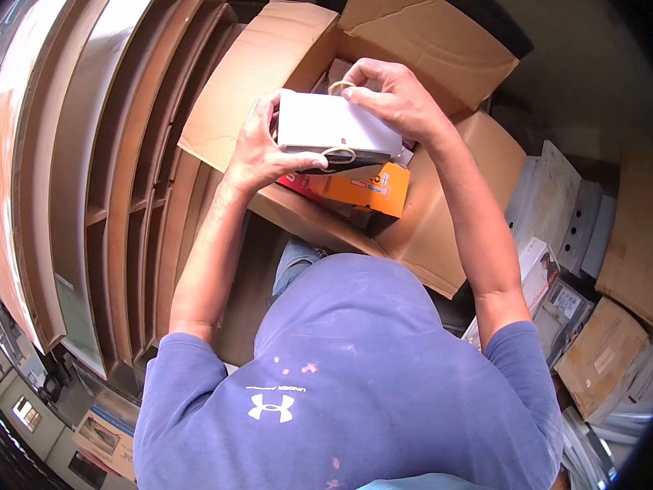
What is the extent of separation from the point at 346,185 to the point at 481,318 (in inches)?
15.14

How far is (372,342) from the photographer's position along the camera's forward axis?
0.858ft

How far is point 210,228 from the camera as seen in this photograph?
1.023ft

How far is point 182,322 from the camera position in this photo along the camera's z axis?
31.1cm

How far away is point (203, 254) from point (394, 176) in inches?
18.47

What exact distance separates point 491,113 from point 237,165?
1.244 m

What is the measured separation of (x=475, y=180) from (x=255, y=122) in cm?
26.7

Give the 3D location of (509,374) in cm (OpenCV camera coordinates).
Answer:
(19.7, 13.7, 18.6)

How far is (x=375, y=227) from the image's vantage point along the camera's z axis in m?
0.790

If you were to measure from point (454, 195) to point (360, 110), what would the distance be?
158 mm

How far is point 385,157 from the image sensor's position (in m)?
0.315

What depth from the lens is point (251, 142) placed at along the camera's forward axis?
28.1 cm

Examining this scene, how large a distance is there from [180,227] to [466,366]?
0.783m

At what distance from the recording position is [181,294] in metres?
0.316

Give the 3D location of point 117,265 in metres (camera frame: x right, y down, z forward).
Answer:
(-0.553, 0.055, 0.495)

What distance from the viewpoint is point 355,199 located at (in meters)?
0.557

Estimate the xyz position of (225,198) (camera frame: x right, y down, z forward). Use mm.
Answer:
(-132, -61, 306)

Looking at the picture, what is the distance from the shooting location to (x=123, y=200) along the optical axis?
43.6cm

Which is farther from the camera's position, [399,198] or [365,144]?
[399,198]
